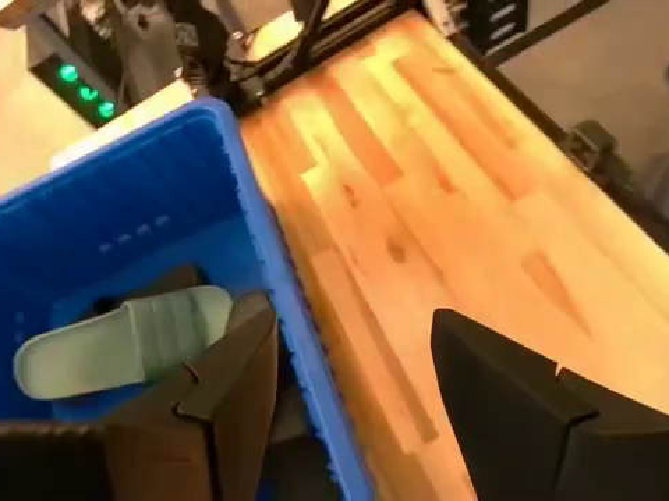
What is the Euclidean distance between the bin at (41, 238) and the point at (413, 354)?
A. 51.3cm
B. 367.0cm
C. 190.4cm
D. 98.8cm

A. 51.3cm

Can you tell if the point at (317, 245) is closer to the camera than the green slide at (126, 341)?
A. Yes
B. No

B. No

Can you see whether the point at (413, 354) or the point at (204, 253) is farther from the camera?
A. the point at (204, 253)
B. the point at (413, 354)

A. the point at (204, 253)

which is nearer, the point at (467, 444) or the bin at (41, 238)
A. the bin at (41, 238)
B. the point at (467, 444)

B. the point at (467, 444)

